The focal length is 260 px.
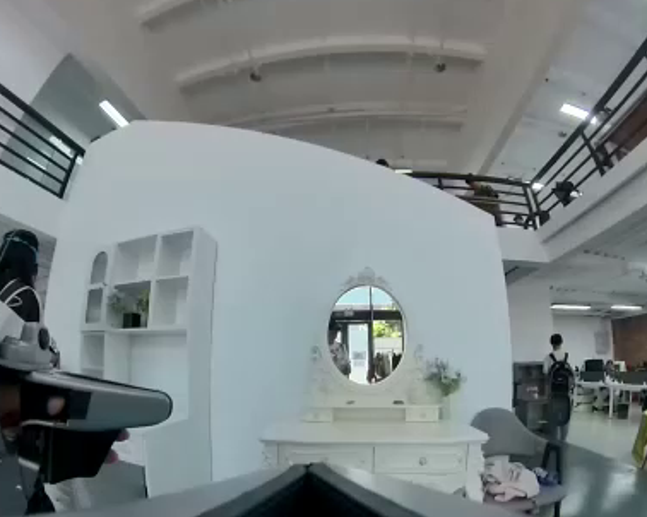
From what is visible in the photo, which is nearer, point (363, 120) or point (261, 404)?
point (261, 404)

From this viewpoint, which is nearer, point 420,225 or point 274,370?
point 274,370

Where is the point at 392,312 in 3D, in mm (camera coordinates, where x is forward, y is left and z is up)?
(1511, -420, -311)

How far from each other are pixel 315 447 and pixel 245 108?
5.799 m

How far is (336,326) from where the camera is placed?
1.520m

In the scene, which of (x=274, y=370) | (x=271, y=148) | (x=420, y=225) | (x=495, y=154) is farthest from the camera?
(x=495, y=154)

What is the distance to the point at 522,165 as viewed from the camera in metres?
4.433

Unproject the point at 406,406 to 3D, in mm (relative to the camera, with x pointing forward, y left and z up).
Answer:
(1174, -455, -751)

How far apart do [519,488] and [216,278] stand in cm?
214.3

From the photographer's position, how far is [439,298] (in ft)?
4.945

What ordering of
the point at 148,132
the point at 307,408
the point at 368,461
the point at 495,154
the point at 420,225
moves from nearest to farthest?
the point at 368,461, the point at 307,408, the point at 420,225, the point at 148,132, the point at 495,154

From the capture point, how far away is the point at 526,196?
11.470 feet

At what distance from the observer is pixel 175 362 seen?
5.007ft

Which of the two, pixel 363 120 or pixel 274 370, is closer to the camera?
pixel 274 370

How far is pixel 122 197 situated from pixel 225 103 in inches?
135.26

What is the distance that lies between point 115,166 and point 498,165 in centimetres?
627.8

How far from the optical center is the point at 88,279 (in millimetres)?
1659

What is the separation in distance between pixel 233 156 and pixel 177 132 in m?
0.963

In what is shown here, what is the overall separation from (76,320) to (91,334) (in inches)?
13.67

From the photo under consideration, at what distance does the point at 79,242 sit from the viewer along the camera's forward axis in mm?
2178

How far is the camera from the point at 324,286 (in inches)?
63.90

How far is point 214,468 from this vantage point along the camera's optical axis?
1.235m

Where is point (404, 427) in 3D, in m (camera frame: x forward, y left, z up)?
(1.048, -0.416, -0.792)
